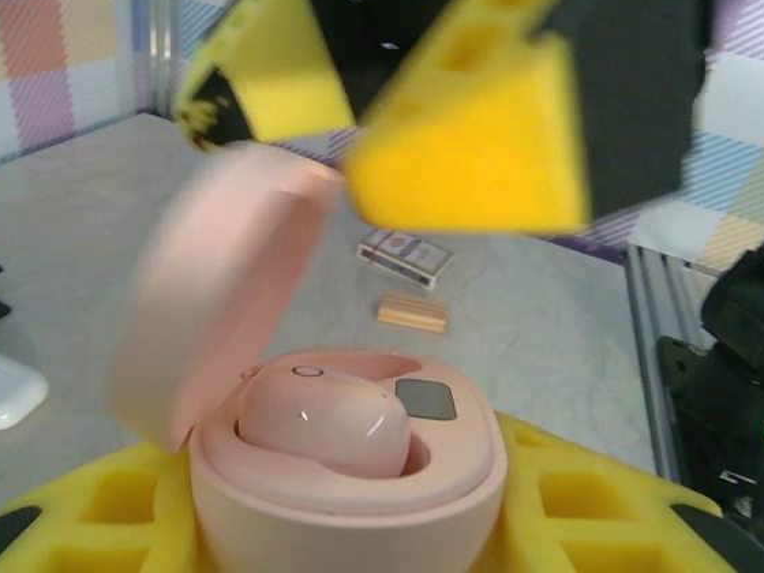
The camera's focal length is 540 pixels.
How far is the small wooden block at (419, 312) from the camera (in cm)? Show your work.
True size ~ 6.1 cm
Edges: (380, 305), (447, 318)
Apparent size = sqrt((447 - 380)**2 + (318 - 305)**2) = 68 px
Depth = focal length * true size / apparent size = 540 * 6.1 / 68 = 48.4 cm
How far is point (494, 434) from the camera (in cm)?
6.6
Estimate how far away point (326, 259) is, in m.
0.555
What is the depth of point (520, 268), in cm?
61.1
